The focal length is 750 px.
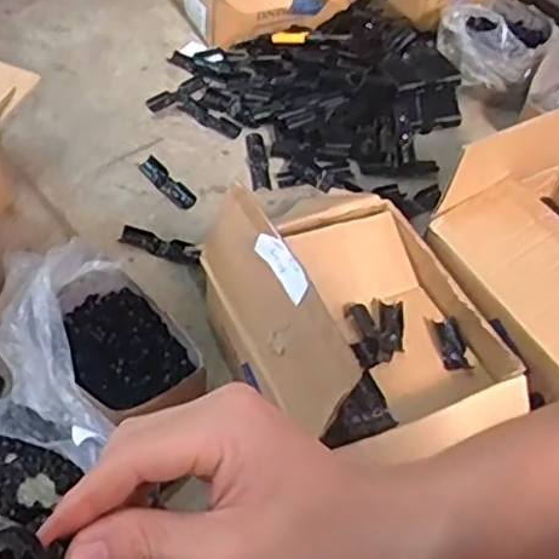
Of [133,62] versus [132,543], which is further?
[133,62]

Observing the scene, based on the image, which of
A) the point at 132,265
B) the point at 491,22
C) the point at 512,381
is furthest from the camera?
the point at 491,22

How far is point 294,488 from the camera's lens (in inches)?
11.16

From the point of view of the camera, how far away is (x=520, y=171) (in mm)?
1160

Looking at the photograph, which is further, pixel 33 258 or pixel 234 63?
pixel 234 63

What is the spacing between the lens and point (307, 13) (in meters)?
1.417

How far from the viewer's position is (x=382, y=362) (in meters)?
0.933

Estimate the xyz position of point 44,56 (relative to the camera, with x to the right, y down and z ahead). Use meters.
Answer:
(-0.442, -0.419, 1.389)

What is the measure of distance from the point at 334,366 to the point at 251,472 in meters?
0.483

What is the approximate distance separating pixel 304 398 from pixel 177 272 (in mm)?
371

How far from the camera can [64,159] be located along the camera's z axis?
121.9 centimetres

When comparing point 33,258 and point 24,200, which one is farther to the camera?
point 24,200

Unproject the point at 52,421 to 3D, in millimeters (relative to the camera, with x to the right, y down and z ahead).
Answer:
(-268, 168, 882)

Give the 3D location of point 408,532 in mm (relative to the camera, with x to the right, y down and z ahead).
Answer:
(52, 102, 306)

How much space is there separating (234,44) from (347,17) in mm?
225

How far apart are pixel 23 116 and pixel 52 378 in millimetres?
602

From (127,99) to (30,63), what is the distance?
0.765ft

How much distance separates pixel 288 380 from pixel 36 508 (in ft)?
1.110

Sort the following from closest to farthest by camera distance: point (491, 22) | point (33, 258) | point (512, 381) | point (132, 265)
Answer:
1. point (512, 381)
2. point (33, 258)
3. point (132, 265)
4. point (491, 22)

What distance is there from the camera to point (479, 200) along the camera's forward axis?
1019 mm

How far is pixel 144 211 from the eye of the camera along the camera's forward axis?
1156 millimetres

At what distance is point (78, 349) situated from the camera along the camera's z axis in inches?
37.35

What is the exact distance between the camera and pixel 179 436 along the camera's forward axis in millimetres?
283
